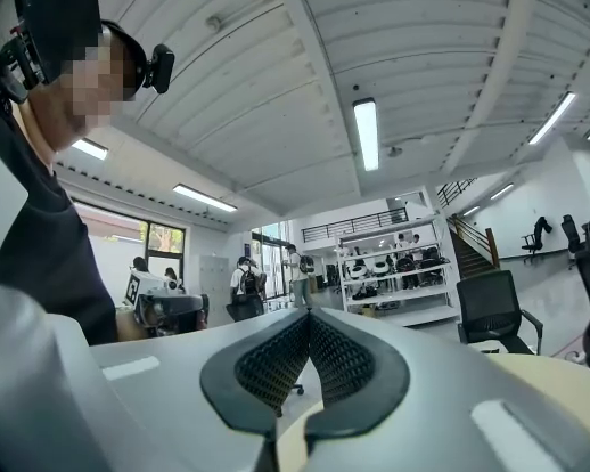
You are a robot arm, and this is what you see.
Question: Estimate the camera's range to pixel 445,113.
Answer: 56.2 in, roughly.

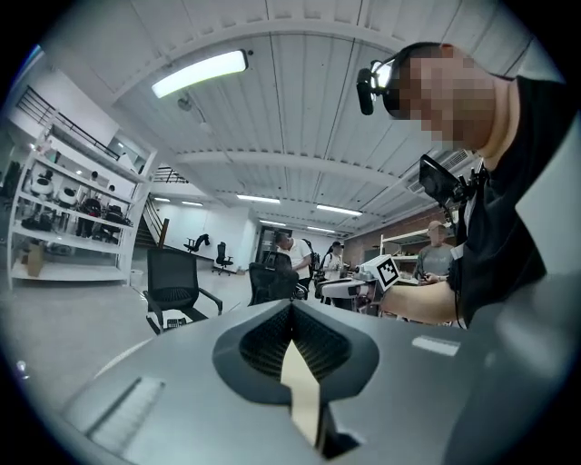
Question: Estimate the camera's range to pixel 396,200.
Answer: 114.6 in, roughly.

